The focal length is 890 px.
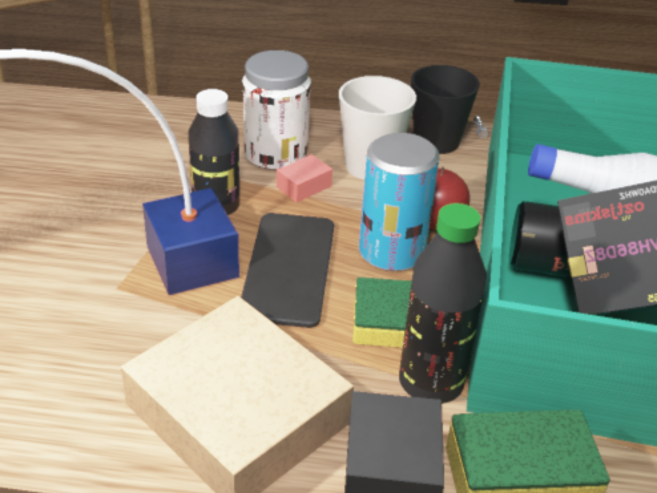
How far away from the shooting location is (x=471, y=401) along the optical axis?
28.73 inches

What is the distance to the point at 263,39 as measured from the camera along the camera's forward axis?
2.838 m

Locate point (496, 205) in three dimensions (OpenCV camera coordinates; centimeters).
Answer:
(14.1, -3.5, 75.7)

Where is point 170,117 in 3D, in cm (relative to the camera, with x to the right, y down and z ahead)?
(-19.2, -15.8, 106.9)

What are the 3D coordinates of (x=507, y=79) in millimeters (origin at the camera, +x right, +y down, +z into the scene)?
(185, -174, 928)

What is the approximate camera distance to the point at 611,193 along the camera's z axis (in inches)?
29.32

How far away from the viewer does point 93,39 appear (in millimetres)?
2794

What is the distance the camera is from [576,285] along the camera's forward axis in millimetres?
749

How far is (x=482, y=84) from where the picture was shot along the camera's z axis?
2.662 m

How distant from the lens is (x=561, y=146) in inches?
39.98

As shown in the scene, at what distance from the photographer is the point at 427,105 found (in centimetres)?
98.7

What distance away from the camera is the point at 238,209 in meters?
0.933
